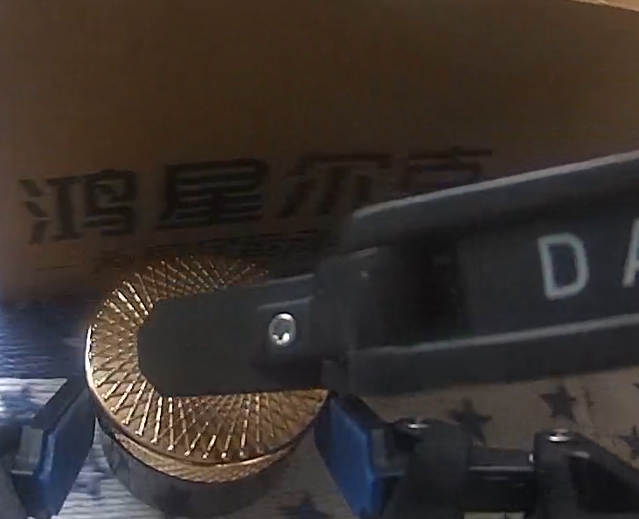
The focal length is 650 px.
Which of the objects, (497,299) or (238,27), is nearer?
(497,299)

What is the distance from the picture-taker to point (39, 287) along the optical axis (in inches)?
7.61

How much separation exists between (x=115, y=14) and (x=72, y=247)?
0.267 ft

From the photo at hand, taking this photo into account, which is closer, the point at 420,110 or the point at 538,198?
the point at 538,198

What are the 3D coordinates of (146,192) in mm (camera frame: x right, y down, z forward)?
(-47, -18, 174)

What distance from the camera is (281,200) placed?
196 mm

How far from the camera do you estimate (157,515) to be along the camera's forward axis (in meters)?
0.17

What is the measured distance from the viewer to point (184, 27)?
134mm

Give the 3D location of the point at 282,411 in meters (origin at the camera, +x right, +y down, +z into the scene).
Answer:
(-0.007, 0.030, 0.127)

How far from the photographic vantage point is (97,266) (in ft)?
0.64

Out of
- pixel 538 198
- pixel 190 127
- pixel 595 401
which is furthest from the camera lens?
pixel 595 401

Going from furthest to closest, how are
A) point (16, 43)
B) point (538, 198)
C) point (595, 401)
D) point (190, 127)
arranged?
point (595, 401) > point (190, 127) > point (16, 43) > point (538, 198)

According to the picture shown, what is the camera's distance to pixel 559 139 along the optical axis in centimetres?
21.6

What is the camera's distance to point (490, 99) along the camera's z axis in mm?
186

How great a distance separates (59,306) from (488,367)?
6.60 inches

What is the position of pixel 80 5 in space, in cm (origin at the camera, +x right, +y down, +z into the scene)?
(-4.8, -5.3, 12.0)

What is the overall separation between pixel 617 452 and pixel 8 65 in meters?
0.23

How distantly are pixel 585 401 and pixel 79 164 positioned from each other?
195 millimetres

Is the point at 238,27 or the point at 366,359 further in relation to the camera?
the point at 238,27

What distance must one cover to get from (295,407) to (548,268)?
7.4 cm

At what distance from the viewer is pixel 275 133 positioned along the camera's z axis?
6.72 inches

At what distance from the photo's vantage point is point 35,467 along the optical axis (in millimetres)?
90

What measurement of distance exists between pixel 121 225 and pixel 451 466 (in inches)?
4.92
